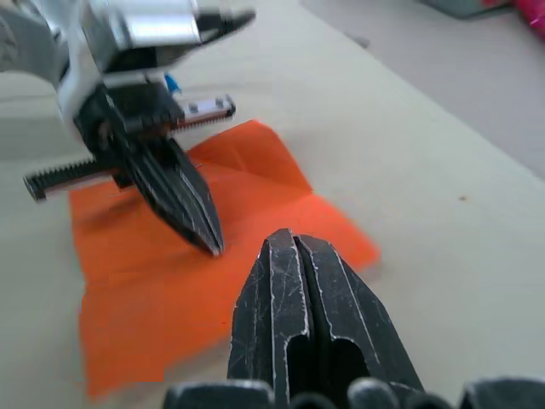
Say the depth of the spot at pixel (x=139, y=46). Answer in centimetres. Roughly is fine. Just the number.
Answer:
14
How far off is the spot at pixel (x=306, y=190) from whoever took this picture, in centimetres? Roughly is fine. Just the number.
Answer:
21
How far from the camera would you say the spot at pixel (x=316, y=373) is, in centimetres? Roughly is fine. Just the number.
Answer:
6
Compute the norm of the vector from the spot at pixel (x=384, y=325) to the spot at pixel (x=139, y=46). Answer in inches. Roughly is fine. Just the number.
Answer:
5
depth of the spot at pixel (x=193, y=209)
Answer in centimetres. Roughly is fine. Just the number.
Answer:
17
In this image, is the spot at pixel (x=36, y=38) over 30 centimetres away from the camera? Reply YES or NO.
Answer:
NO
